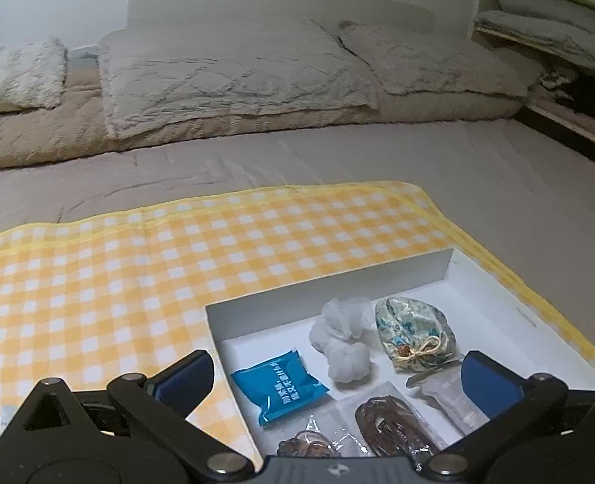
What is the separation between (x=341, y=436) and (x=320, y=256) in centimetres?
25.5

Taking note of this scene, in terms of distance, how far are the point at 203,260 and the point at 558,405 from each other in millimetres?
429

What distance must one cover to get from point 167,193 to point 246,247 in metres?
0.204

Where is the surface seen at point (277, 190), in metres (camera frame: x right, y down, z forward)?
(-0.033, -0.084, 0.613)

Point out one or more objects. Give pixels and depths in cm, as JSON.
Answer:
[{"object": "white box", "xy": [530, 316], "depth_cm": 35.0}, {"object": "checked cloth", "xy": [86, 271], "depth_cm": 42.0}]

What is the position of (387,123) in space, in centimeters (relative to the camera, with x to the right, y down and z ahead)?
(25.1, -34.3, 102.0)

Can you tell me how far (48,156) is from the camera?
0.651 m

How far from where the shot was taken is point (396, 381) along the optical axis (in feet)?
1.071

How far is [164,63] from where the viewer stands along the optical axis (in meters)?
0.778

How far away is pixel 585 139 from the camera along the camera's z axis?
1073 millimetres

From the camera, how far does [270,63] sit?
34.82 inches

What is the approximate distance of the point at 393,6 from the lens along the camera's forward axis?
1.209 metres

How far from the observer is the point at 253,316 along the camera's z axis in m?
0.356

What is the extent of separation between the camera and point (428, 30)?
1.327 metres

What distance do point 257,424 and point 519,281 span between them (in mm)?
422

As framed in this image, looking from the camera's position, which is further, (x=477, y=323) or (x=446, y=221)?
(x=446, y=221)

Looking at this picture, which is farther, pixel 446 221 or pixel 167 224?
pixel 446 221

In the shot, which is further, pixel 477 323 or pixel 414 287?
pixel 414 287
